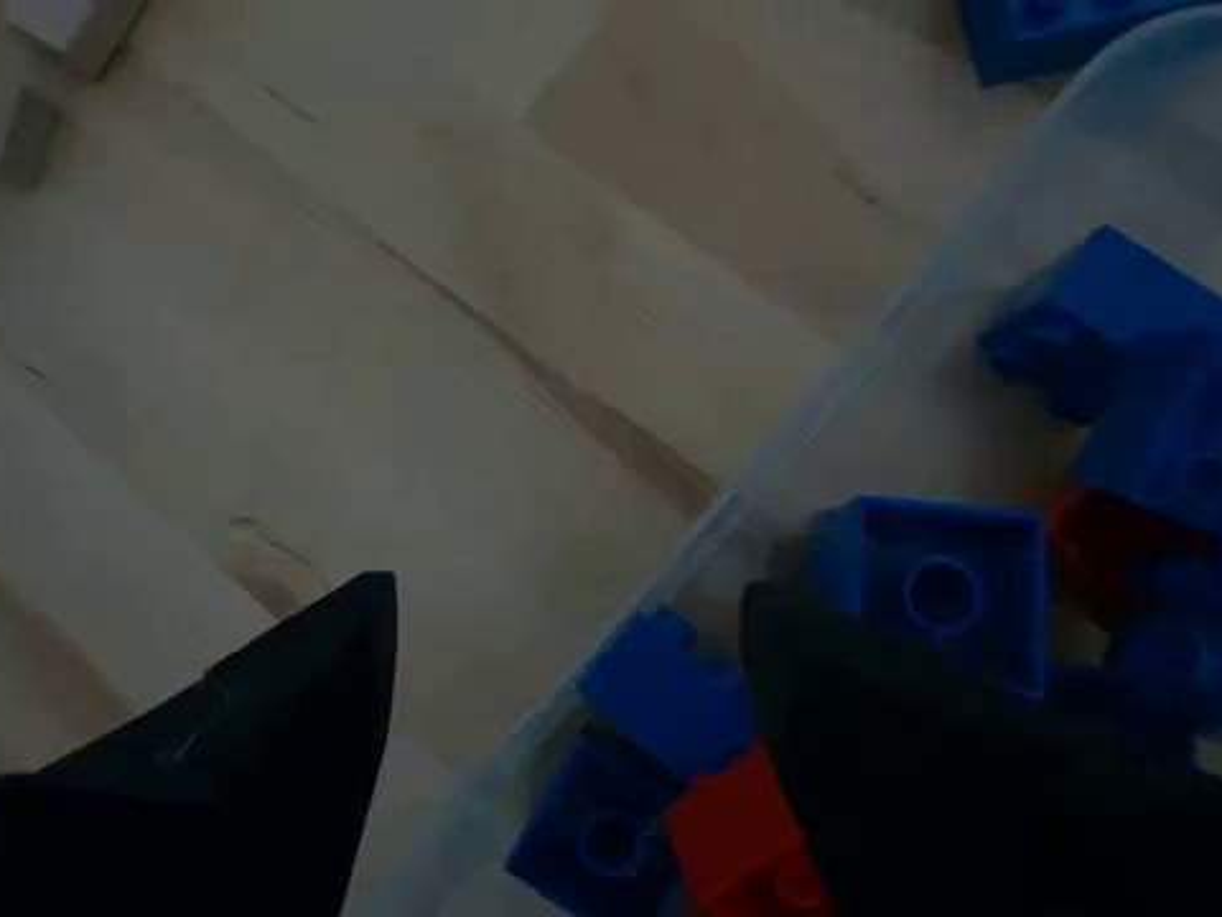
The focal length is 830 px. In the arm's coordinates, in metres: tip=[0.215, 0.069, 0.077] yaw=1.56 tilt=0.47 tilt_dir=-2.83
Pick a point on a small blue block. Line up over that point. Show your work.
Small blue block: at (591, 857)
Where the gripper would land: (606, 572)
Gap right in the image ≈ -0.002 m
Gap up in the image ≈ -0.056 m
Image right, in the arm's axes = (cos(yaw), sin(yaw)) = (cos(1.56), sin(1.56)) = (0.011, 1.000)
Image up, in the arm's axes = (-sin(yaw), cos(yaw)) = (-1.000, 0.011)
Move = gap right × image right + gap up × image up = -0.002 × (0.011, 1.000) + (-0.056) × (-1.000, 0.011) = (0.056, -0.003) m
New position = tip + move = (0.215, 0.069) + (0.056, -0.003) = (0.271, 0.066) m
Length of the move = √(0.056² + (-0.003)²) = 0.056 m
Lined up before the move (within 0.02 m)? 0.056 ≥ 0.02, so no
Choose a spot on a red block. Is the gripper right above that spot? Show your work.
Red block: at (752, 877)
Where the gripper would land: (606, 572)
Gap right in the image ≈ 0.026 m
Gap up in the image ≈ -0.047 m
Image right, in the arm's axes = (cos(yaw), sin(yaw)) = (cos(1.56), sin(1.56)) = (0.011, 1.000)
Image up, in the arm's axes = (-sin(yaw), cos(yaw)) = (-1.000, 0.011)
Move = gap right × image right + gap up × image up = 0.026 × (0.011, 1.000) + (-0.047) × (-1.000, 0.011) = (0.047, 0.025) m
New position = tip + move = (0.215, 0.069) + (0.047, 0.025) = (0.262, 0.094) m
Length of the move = √(0.047² + 0.025²) = 0.053 m
Lined up (within 0.02 m)? 0.053 ≥ 0.02, so no
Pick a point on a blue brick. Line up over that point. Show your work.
Blue brick: at (1113, 296)
Where the gripper would land: (606, 572)
Gap right in the image ≈ 0.100 m
Gap up in the image ≈ 0.055 m
Image right, in the arm's axes = (cos(yaw), sin(yaw)) = (cos(1.56), sin(1.56)) = (0.011, 1.000)
Image up, in the arm's axes = (-sin(yaw), cos(yaw)) = (-1.000, 0.011)
Move = gap right × image right + gap up × image up = 0.100 × (0.011, 1.000) + 0.055 × (-1.000, 0.011) = (-0.054, 0.101) m
New position = tip + move = (0.215, 0.069) + (-0.054, 0.101) = (0.161, 0.170) m
Length of the move = √((-0.054)² + 0.101²) = 0.115 m
Lined up before the move (within 0.02 m)? 0.115 ≥ 0.02, so no
